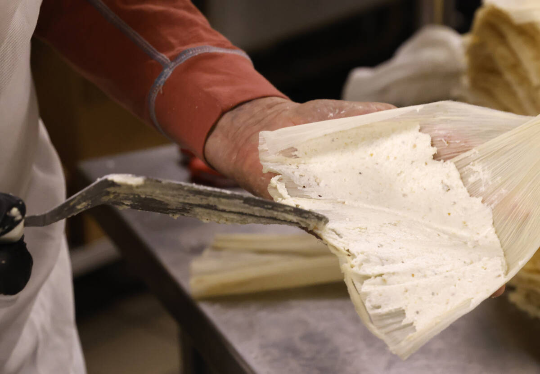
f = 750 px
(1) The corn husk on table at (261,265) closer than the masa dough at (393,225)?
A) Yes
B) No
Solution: B)
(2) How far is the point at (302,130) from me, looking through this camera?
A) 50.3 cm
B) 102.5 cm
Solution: A)
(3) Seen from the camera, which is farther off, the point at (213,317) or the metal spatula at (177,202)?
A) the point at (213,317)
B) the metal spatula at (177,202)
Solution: A)
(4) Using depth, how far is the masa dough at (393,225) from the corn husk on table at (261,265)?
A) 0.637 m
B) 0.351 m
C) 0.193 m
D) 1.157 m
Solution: C)
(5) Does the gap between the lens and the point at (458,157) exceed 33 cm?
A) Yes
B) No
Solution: A)
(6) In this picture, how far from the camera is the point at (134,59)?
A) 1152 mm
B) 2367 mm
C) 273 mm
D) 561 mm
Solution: D)
